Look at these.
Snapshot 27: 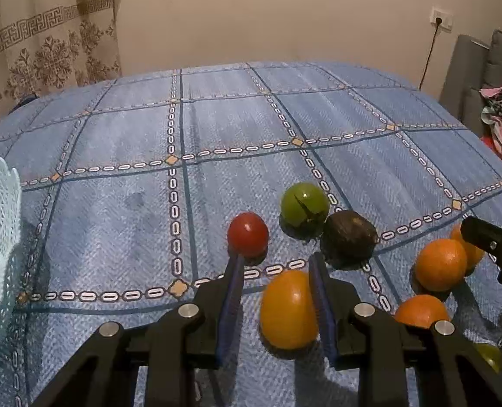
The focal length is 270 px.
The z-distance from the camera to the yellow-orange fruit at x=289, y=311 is 11.8 centimeters.
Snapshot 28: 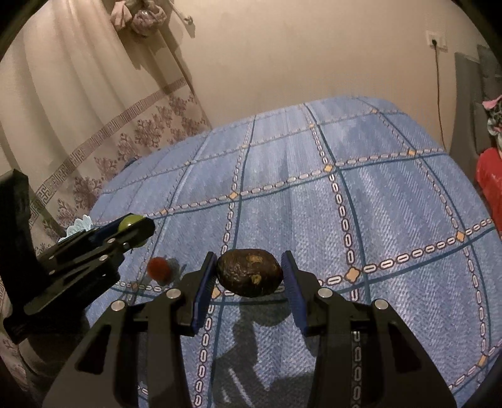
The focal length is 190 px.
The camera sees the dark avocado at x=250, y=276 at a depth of 10.3 centimeters.
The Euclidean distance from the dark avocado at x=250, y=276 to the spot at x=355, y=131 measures 26.7 centimeters.
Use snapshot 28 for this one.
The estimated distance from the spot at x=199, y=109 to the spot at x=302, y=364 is 120.4 centimeters.
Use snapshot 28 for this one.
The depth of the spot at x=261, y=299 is 15.4 centimeters.
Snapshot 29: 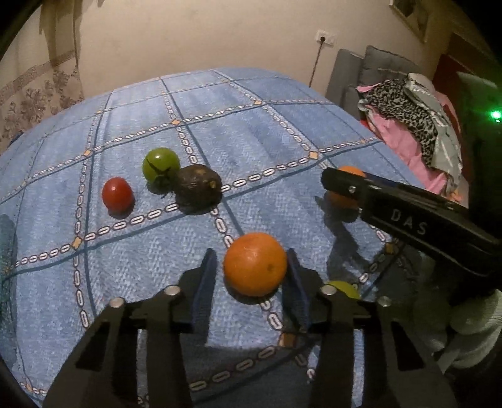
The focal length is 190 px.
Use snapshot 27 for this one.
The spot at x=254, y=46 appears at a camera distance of 97.4 centimeters.
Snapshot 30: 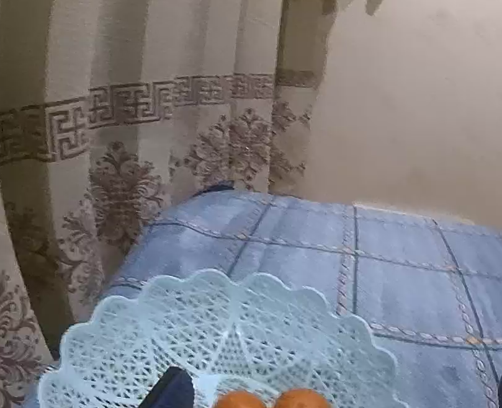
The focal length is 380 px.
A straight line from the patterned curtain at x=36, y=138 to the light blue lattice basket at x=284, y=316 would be 25.9 centimeters long.
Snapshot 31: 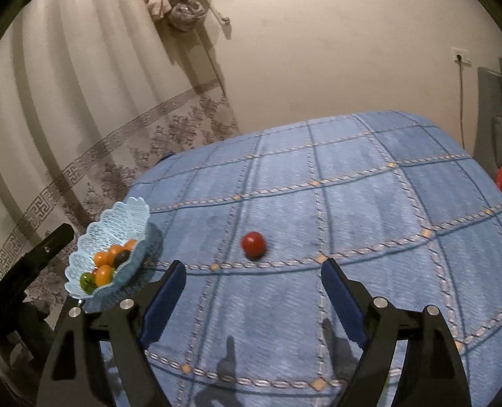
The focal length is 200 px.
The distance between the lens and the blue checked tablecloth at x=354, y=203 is 23.8 centimeters.
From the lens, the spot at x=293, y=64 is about 87.7 centimeters away.
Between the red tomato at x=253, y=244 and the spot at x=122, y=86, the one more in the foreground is the red tomato at x=253, y=244.
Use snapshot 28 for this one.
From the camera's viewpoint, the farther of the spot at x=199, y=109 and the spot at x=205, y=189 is the spot at x=199, y=109.
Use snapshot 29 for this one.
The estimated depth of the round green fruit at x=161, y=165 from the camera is 14.1 centimeters.
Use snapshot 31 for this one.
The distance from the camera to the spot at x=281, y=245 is 23.5 centimeters.
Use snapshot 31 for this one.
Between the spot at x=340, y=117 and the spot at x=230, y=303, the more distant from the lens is the spot at x=340, y=117.
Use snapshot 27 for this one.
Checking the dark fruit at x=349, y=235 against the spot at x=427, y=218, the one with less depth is the dark fruit at x=349, y=235.
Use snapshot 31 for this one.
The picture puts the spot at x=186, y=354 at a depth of 15.9 centimeters.
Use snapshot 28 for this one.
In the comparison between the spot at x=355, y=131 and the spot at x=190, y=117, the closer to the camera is the spot at x=355, y=131.
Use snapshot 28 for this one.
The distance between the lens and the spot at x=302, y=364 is 10.2 centimeters.
